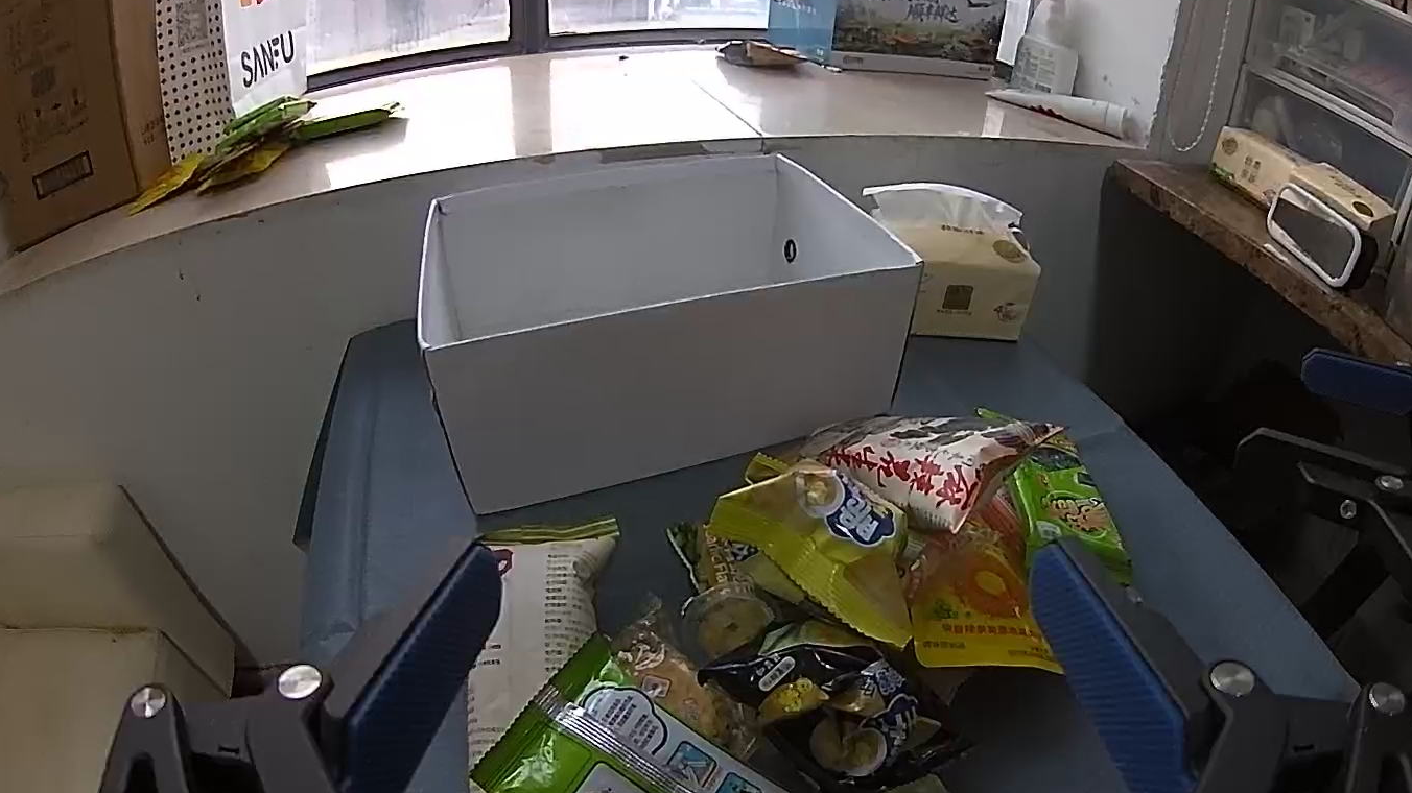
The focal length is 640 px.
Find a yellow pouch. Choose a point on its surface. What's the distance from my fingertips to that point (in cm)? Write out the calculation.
Where the fingertips would meet: at (770, 523), depth ≈ 13.1 cm
Yellow pouch: at (831, 535), depth ≈ 24.8 cm
Forward = object depth − fingertip depth = 24.8 − 13.1 = 11.7 cm
Right of the fingertips ≈ 2.4 cm
Down from the fingertips ≈ 3.6 cm
Straight-line distance = √(forward² + right² + down²) = √(11.7² + 2.4² + 3.6²) = 12.5 cm
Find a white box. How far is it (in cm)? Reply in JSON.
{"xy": [611, 323], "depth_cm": 31.0}
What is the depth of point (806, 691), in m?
0.218
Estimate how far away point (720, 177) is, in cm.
51.4
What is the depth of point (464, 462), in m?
0.317
